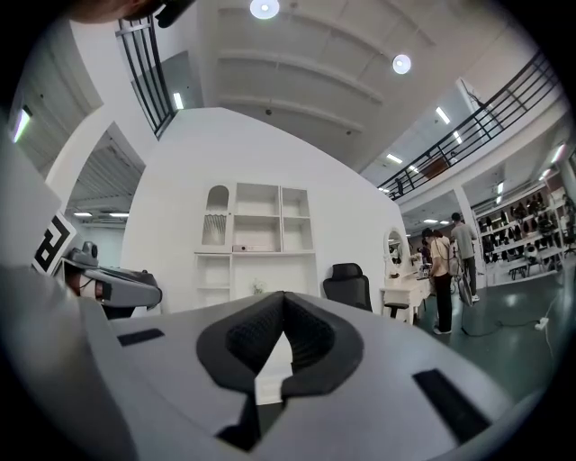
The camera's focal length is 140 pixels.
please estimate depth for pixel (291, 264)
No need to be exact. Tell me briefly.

Pixel (291, 264) sits 133 cm from the camera.

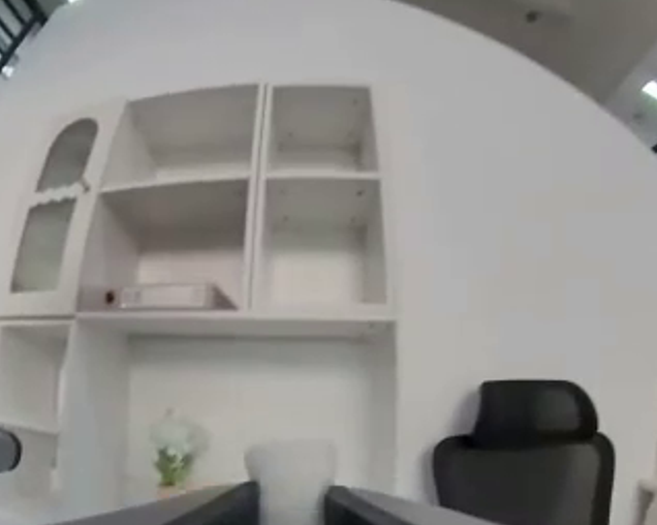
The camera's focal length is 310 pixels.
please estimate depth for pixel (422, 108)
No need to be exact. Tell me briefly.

Pixel (422, 108) sits 113 cm from the camera.

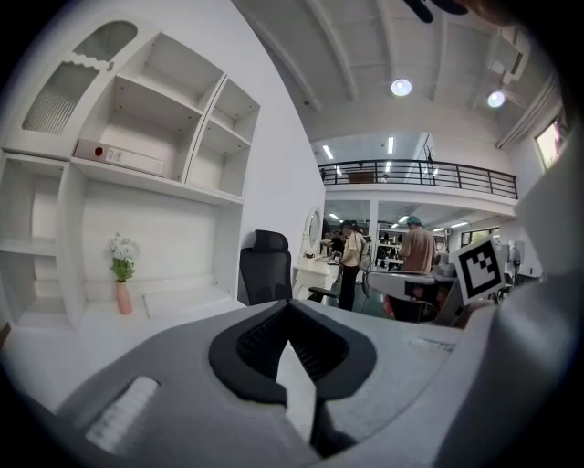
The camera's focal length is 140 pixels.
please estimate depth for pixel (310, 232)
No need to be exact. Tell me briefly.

Pixel (310, 232) sits 203 cm from the camera.

